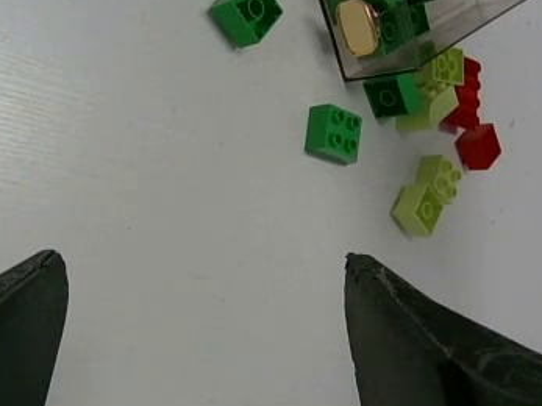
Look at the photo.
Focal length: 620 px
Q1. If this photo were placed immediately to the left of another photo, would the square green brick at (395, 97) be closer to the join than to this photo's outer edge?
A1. yes

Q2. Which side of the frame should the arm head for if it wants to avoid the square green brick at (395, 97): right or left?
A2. left

